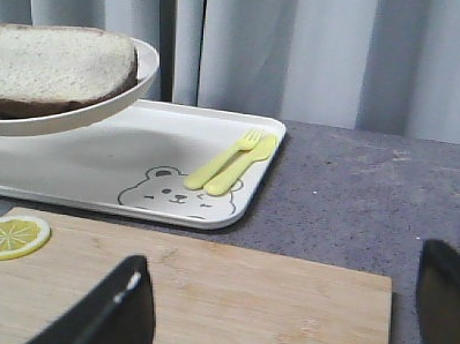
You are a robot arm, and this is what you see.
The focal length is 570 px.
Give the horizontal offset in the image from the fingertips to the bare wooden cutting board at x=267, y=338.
0.012 meters left

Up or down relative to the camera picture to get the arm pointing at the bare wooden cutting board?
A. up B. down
B

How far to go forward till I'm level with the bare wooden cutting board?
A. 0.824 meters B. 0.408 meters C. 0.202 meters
C

